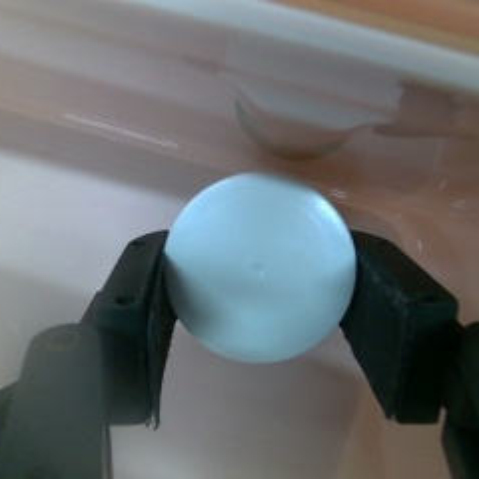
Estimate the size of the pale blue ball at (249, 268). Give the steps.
Actual size: about 4.0 cm
Opposite edges: (166, 268), (356, 268)
Size in pixels = 356 - 166 = 190 px
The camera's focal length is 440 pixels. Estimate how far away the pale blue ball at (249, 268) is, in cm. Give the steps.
Distance from the camera = focal length * actual size / size in pixels = 440 * 4.0 / 190 = 9.3 cm
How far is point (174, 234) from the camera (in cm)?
9.3
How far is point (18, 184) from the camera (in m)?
0.167
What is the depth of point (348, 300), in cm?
9.2
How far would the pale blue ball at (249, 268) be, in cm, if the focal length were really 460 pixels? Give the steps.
Distance from the camera = focal length * actual size / size in pixels = 460 * 4.0 / 190 = 9.7 cm
